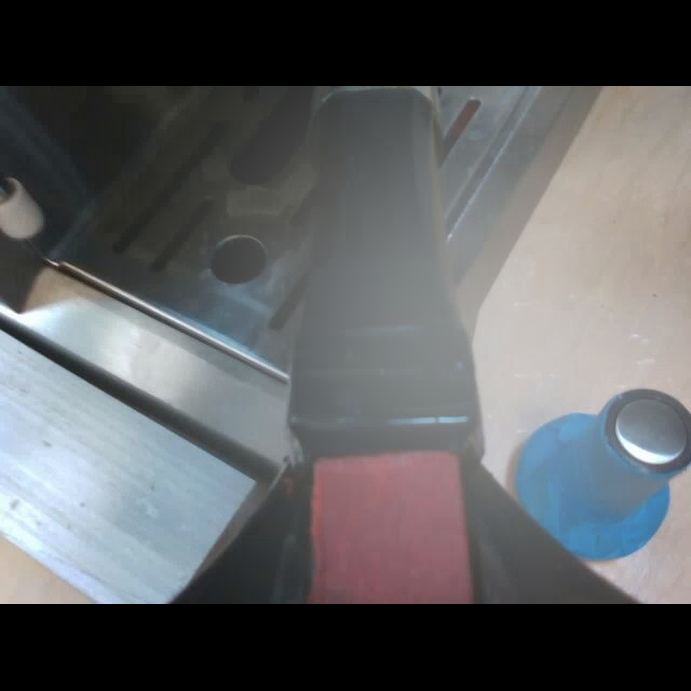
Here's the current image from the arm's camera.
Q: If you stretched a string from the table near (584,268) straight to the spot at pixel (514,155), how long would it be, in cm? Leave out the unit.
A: 6.5
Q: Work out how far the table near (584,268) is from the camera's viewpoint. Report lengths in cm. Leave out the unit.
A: 27.2
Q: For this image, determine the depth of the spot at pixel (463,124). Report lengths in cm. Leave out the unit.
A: 23.9
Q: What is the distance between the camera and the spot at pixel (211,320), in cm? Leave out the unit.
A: 20.9
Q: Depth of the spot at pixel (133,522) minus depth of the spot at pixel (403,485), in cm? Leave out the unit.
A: 10.4
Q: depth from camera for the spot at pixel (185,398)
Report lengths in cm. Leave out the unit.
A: 20.3
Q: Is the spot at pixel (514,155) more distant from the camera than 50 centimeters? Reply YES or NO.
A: NO.
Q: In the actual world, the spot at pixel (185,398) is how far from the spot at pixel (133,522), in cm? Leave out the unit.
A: 3.9
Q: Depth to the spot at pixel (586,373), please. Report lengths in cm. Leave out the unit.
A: 25.2
